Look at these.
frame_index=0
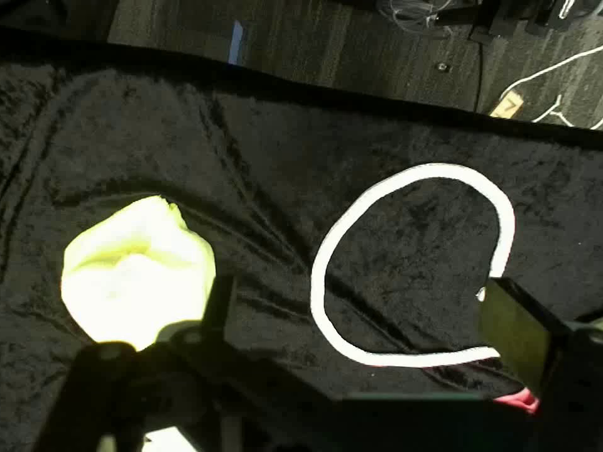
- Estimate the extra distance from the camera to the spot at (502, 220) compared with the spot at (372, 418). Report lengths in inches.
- approx. 15.9 inches
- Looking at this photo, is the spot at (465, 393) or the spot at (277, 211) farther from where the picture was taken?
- the spot at (465, 393)
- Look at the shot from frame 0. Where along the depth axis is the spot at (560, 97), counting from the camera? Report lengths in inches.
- approx. 55.1 inches
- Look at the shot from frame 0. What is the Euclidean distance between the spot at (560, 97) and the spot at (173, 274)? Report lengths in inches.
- approx. 54.1 inches
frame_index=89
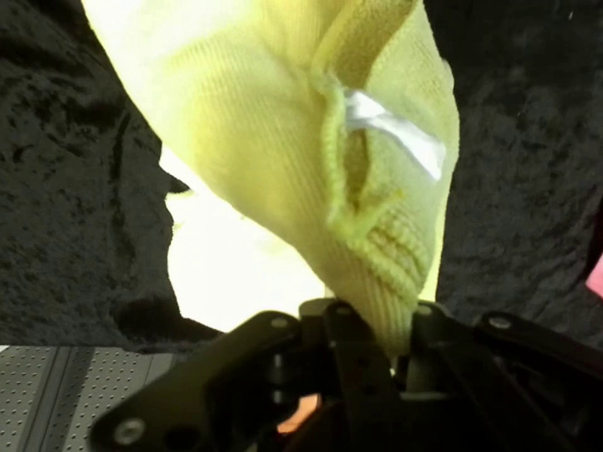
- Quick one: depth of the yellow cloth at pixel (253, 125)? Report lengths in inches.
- approx. 5.7 inches
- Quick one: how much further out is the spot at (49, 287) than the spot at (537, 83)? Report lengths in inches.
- approx. 3.5 inches
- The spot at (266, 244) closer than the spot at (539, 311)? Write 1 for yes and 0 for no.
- 1
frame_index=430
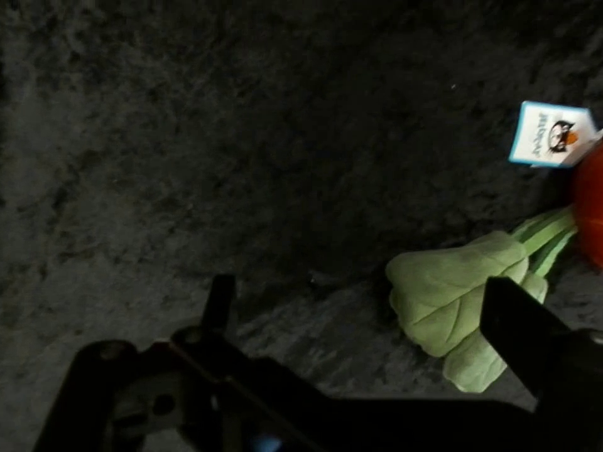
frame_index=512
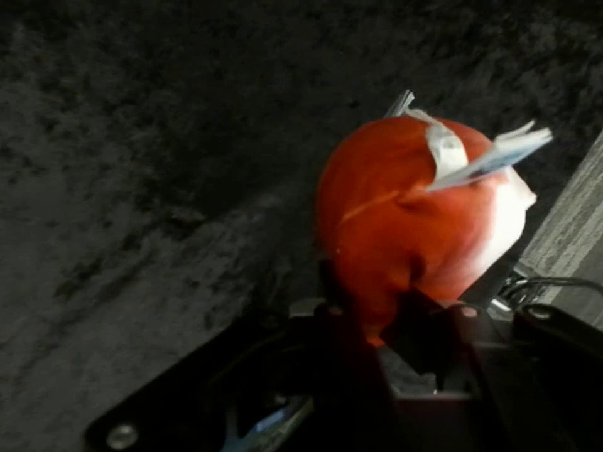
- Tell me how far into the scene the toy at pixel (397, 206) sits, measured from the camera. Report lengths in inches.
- approx. 5.6 inches
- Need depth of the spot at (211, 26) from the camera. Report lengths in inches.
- approx. 9.2 inches
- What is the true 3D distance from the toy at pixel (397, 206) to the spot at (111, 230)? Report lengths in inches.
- approx. 6.8 inches
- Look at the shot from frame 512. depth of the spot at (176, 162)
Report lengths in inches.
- approx. 9.7 inches
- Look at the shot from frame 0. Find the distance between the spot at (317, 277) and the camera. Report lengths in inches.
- approx. 19.1 inches
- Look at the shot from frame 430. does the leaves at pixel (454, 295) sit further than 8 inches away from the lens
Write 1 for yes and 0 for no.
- 1
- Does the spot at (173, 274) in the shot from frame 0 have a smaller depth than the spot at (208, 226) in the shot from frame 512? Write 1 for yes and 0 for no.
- 0
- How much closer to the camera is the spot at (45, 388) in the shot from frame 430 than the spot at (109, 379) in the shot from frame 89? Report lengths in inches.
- 33.8 inches
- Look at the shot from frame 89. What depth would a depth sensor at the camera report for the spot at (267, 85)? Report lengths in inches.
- approx. 5.8 inches
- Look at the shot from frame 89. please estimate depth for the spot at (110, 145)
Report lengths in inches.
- approx. 12.8 inches
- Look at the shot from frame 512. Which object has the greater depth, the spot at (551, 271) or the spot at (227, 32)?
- the spot at (551, 271)
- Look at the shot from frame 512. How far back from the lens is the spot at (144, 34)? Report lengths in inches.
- approx. 8.9 inches
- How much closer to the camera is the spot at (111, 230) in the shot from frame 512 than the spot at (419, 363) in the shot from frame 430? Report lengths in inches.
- 2.1 inches
